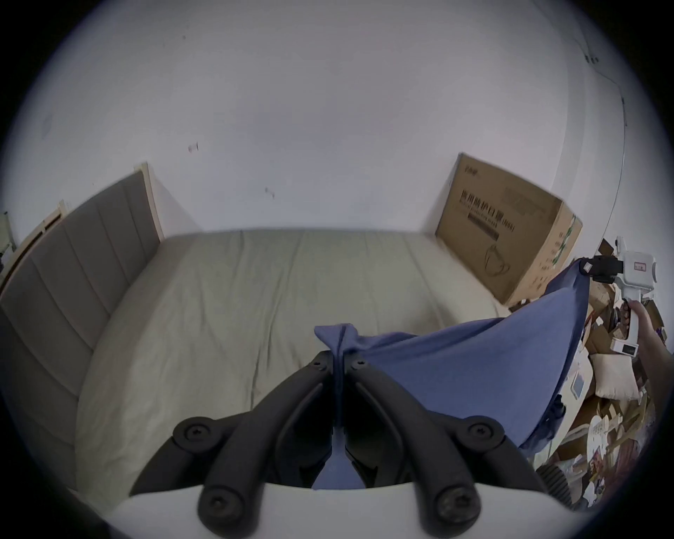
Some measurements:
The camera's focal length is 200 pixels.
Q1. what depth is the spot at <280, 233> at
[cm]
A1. ~85.3 centimetres

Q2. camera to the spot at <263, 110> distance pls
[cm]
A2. ~56.9 centimetres

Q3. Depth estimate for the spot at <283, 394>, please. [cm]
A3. ~6.6 centimetres

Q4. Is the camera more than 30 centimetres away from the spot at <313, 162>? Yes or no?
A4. yes

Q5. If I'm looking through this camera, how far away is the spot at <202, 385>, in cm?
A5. ~31.7 centimetres

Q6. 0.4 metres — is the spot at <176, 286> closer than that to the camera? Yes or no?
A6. no

